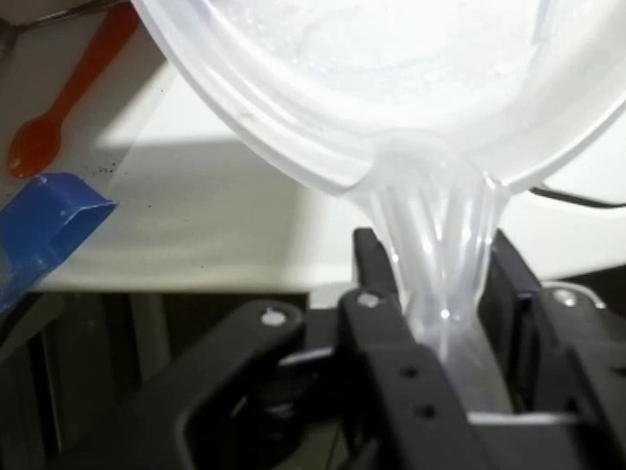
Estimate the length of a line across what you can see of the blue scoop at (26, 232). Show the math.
Actual size ≈ 6.4 cm
Edges: (2, 208), (58, 264)
Size in pixels = sqrt((58 - 2)^2 + (264 - 208)^2) = 79 px
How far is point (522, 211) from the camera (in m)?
0.531
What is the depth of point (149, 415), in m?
0.095
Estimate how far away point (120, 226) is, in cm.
53.0
